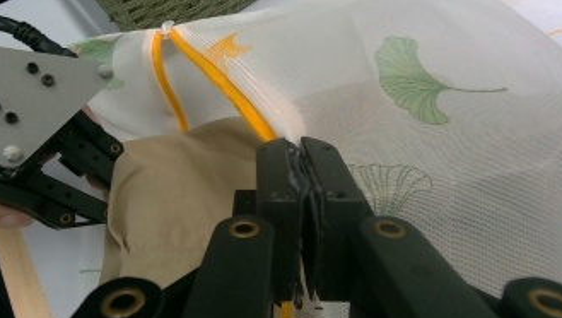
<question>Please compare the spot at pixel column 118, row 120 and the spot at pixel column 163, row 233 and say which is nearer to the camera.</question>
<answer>The spot at pixel column 163, row 233.</answer>
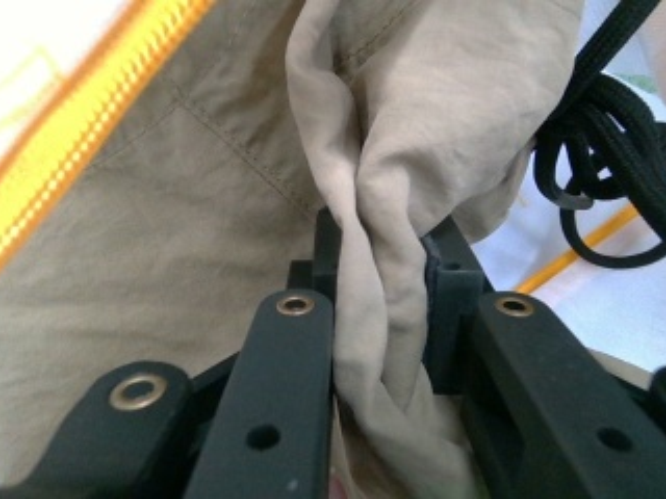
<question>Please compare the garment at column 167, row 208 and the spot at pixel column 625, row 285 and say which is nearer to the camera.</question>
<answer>The garment at column 167, row 208.</answer>
